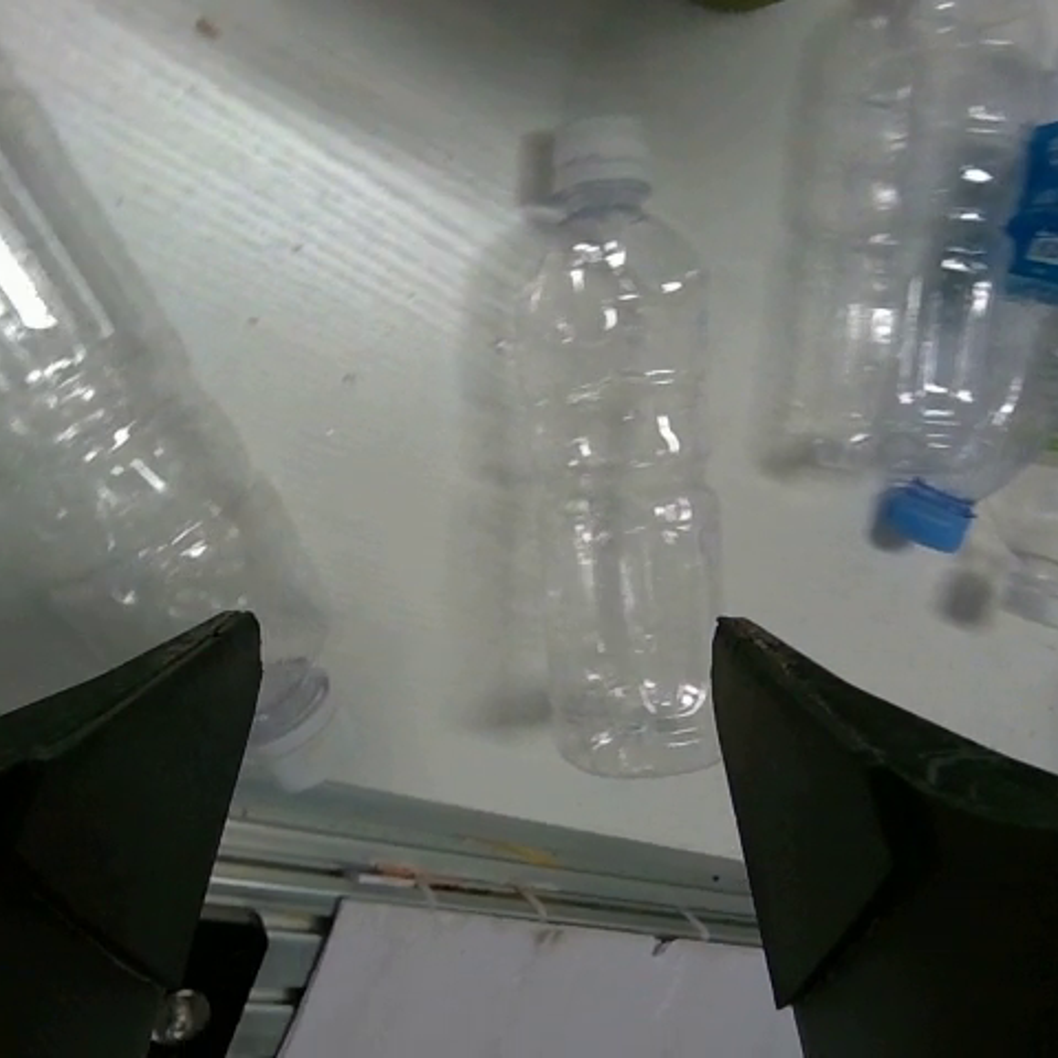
Is the squarish bottle at x=609, y=318 nearer to the camera than the blue cap, or the other way round?
Answer:
The squarish bottle is in front.
Any idea how far the blue cap at x=929, y=516 is from the squarish bottle at x=609, y=318?
Answer:
0.177 meters or so.
How much is the width of the blue cap?
Answer:
I'd estimate 0.025 meters.
Size comparison between the blue cap and the squarish bottle at x=609, y=318, please. Which is bigger?
Answer:
In real life, the squarish bottle.
